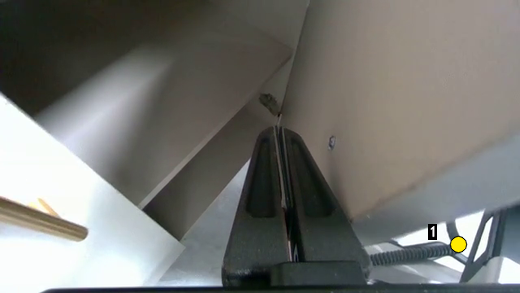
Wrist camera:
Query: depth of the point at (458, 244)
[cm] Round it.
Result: Close to 55 cm.
